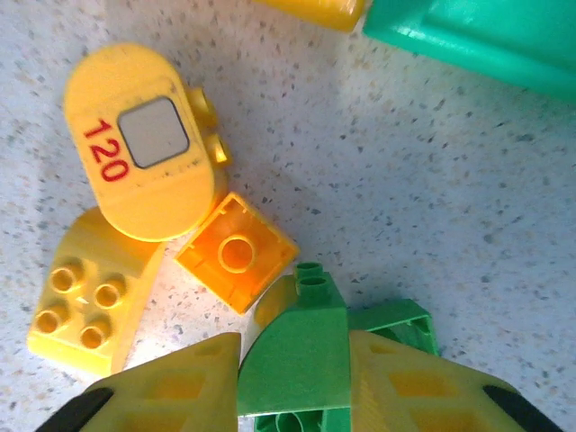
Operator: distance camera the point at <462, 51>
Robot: About 11.0 centimetres.
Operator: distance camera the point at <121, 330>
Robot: About 12.7 centimetres.
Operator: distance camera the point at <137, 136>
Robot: About 11.0 centimetres.
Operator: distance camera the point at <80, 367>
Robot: About 13.0 centimetres.
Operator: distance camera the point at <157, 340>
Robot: About 14.7 centimetres.
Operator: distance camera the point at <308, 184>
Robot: About 14.4 centimetres.
